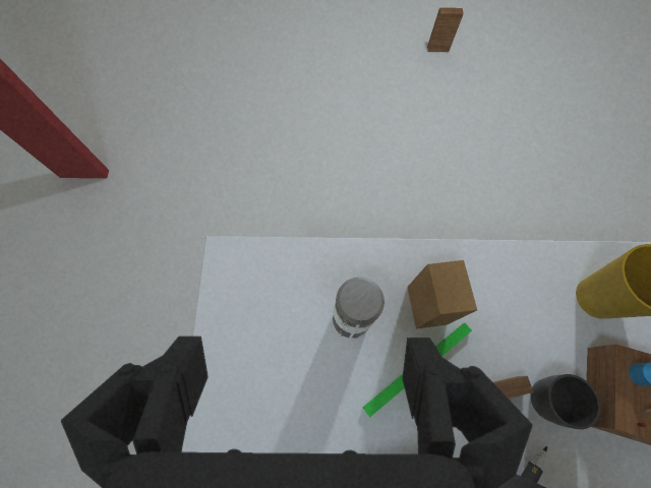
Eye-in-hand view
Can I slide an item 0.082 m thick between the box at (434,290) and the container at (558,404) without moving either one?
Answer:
Yes
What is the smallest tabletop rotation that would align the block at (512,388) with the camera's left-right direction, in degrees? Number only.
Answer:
12
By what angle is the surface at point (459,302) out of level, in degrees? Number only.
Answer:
0
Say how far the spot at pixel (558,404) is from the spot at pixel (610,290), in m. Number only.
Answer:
0.162
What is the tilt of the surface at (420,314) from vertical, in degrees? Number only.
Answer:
0
